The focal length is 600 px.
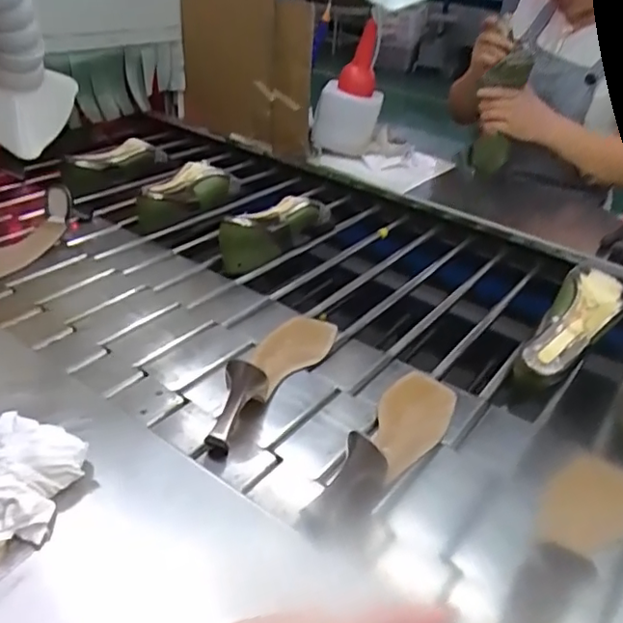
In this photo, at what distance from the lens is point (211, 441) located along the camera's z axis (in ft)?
1.897

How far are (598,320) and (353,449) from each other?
1.359 ft

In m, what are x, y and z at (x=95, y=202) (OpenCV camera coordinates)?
(-0.380, -0.193, 1.050)

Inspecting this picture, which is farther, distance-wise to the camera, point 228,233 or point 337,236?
point 337,236

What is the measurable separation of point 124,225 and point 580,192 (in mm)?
953

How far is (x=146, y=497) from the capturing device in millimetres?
506

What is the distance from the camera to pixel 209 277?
89.6 cm

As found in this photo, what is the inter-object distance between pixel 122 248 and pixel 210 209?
0.657 feet

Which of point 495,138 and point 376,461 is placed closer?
point 376,461

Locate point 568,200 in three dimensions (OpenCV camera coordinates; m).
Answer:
(0.567, -0.246, 1.313)

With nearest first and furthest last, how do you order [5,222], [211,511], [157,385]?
[211,511]
[157,385]
[5,222]

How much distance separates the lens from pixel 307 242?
3.343 feet

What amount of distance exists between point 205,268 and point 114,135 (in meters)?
0.665

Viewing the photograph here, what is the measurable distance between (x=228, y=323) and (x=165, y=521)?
33.3cm

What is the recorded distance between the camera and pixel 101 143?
137.7cm

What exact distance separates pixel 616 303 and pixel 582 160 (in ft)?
1.942

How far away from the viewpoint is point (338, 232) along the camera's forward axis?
1.098m

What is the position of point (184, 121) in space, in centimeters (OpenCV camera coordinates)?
(-33.0, -49.5, 154.7)

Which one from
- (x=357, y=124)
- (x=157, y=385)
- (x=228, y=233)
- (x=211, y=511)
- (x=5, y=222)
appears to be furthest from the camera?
(x=357, y=124)

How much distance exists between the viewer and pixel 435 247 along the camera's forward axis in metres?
1.065

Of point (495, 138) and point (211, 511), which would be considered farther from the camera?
point (495, 138)

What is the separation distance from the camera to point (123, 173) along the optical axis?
1183 millimetres

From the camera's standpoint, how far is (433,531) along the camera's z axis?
0.526 metres
